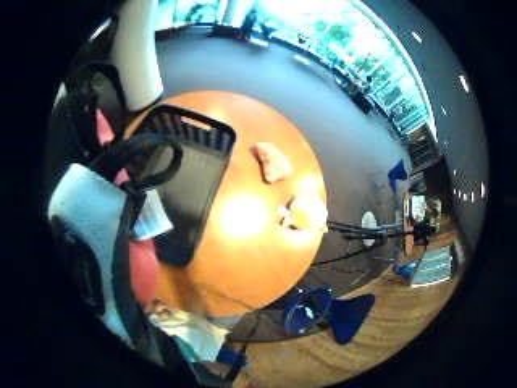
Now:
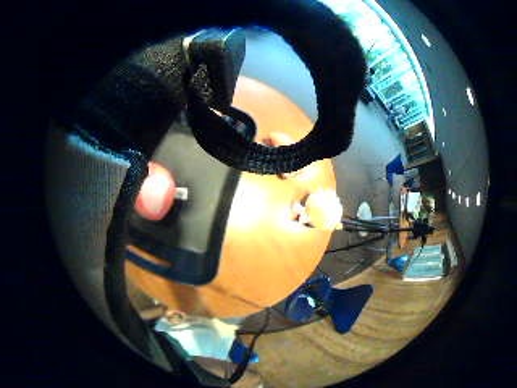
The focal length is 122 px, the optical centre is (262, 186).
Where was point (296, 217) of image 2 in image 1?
[281, 220]
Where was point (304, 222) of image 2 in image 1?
[289, 224]
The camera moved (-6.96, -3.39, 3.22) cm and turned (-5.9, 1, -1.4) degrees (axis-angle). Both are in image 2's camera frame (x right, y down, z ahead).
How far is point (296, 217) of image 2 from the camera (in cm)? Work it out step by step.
Match in image 1: (281, 220)
Lens distortion: small
With the camera's turn undone = (281, 220) rotated by (5.9, -1, 1.4) degrees = (278, 207)
Shift in x = 278 - 296 = -18 px
Pixels from centre = 278 - 262 = 16 px
Depth = (focal length * move right - pixels from centre * move ahead) / shift = (122 * (-6.96) - 16 * 3.22) / (-18) = (-849.12 - 51.52) / (-18) = -900.64 / (-18) = 50.0 cm
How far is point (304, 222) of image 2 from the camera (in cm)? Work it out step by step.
Match in image 1: (289, 224)
Lens distortion: small
With the camera's turn undone = (289, 224) rotated by (5.9, -1, 1.4) degrees = (285, 211)
Shift in x = 285 - 304 = -19 px
Pixels from centre = 285 - 262 = 23 px
Depth = (focal length * move right - pixels from centre * move ahead) / shift = (122 * (-6.96) - 23 * 3.22) / (-19) = (-849.12 - 74.06) / (-19) = -923.18 / (-19) = 48.6 cm
